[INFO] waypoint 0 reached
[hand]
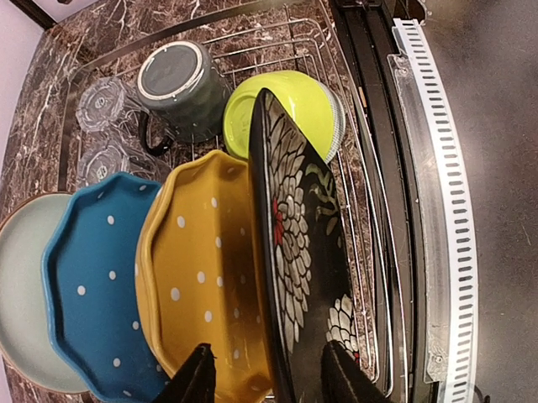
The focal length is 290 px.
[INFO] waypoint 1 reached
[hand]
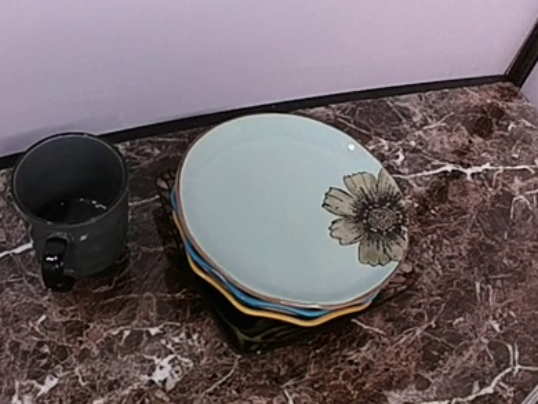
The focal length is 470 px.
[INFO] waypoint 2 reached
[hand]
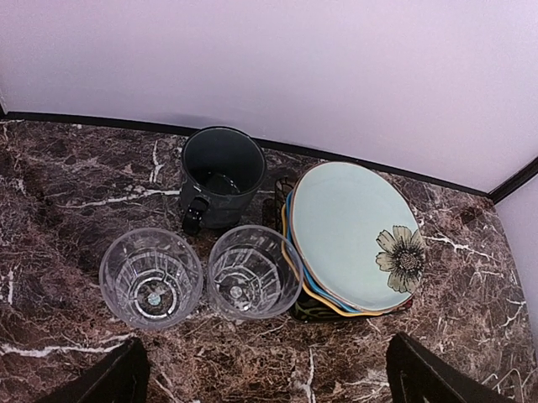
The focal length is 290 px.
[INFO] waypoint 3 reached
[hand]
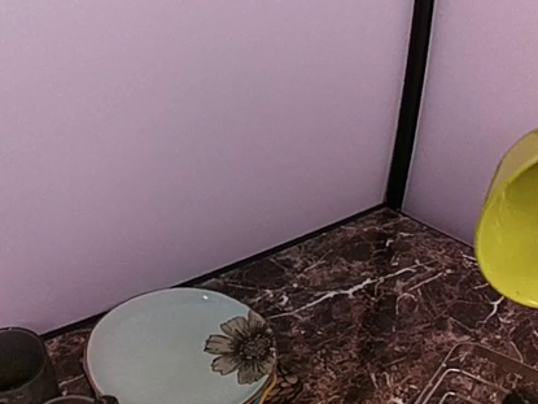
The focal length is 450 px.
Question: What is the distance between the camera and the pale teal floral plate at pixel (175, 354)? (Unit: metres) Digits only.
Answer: 0.441

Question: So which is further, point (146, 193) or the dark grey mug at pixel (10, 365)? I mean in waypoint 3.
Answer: point (146, 193)

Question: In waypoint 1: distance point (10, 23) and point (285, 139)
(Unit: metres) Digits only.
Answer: 0.269

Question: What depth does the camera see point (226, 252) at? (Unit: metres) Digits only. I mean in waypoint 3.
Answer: 0.705

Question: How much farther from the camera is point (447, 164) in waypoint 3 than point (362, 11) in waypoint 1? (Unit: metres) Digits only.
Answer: 0.321

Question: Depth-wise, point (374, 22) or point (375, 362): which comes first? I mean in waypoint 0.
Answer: point (375, 362)

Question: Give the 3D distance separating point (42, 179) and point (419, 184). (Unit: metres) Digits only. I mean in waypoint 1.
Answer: 0.398

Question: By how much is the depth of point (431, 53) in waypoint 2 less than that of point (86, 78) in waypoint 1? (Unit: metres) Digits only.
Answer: 0.109

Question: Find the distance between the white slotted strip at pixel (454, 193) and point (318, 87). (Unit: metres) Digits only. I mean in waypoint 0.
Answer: 0.197

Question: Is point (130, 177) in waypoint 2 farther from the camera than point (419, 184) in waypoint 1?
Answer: nope

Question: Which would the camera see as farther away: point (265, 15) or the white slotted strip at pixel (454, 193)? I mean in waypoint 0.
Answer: point (265, 15)

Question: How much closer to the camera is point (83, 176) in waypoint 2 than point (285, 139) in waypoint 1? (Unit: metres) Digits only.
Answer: 0.111

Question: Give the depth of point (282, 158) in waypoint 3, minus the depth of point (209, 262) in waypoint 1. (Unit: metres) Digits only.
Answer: 0.386

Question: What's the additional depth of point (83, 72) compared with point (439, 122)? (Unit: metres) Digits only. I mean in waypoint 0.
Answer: 0.144

